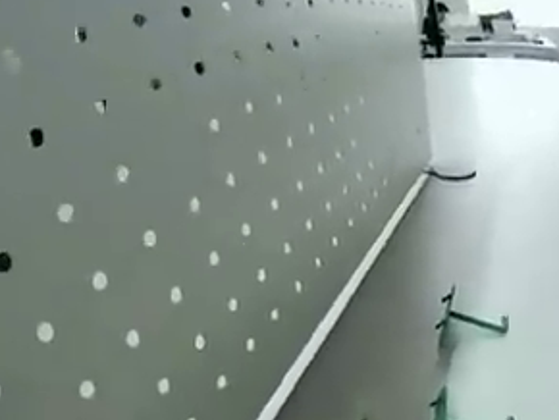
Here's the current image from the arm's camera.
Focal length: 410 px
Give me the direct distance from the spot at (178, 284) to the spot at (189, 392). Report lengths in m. 0.047 m
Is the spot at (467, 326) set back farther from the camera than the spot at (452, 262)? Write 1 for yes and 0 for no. 0
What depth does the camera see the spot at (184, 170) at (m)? 0.160 m
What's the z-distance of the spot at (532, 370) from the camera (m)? 0.183 m
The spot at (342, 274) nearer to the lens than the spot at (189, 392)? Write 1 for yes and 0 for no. 0
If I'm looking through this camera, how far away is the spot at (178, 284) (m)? 0.158 m
